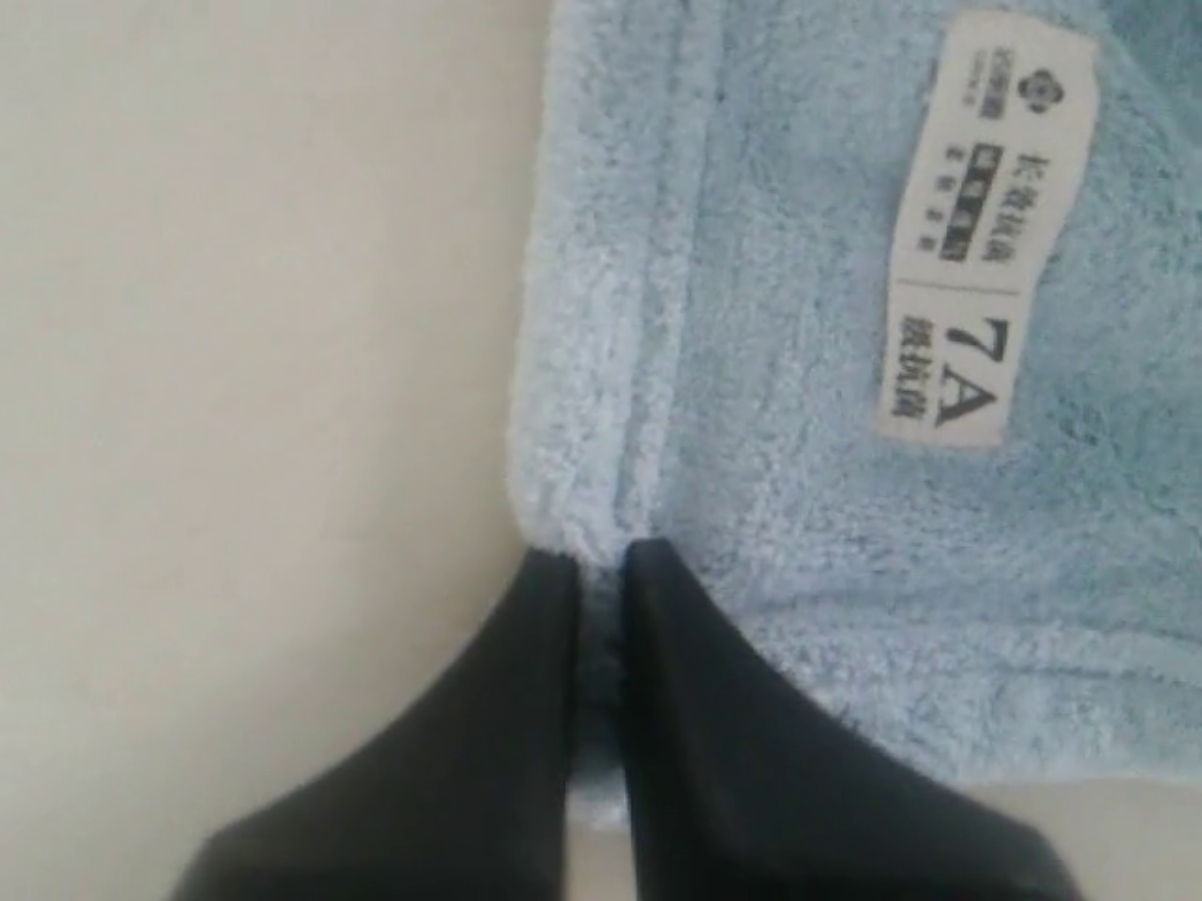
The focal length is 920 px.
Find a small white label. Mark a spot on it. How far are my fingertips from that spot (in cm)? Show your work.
Where the fingertips would meet: pixel (610, 654), depth ≈ 12.0 cm
Small white label: pixel (981, 226), depth ≈ 12.7 cm
Forward = object depth - fingertip depth = 12.7 - 12.0 = 0.7 cm
Right of the fingertips ≈ 5.0 cm
Down from the fingertips ≈ -5.7 cm
Distance = sqrt(forward^2 + right^2 + down^2) = sqrt(0.7^2 + 5.0^2 + (-5.7)^2) = 7.6 cm
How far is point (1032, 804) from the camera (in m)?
0.134
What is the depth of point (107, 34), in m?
0.109
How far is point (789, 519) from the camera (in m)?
0.124
